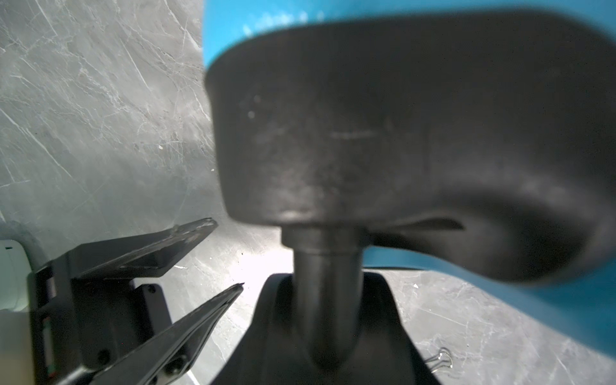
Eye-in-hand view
Which has the larger distance to the camera, the point at <134, 112> or the point at <197, 225>? -> the point at <134, 112>
How far is the point at <181, 105> from where the picture was taken? Use inches. -> roughly 10.5 inches
Tell me how far it is between the point at <283, 279> and the point at <134, 112>. Use inches. -> roughly 12.4 inches
Can you tell how far the point at <283, 279> is from the camera? Use inches. -> roughly 2.9 inches
From where the camera sits, does the point at <97, 327> lie nearer than the point at <570, 357>? True or false? -> true
I'd like the distance from the camera to the point at <125, 144>. Use inches. -> roughly 10.7 inches
Length of the straight line joining the point at <97, 327> and the point at <570, 357>? Use inches. -> roughly 19.6 inches
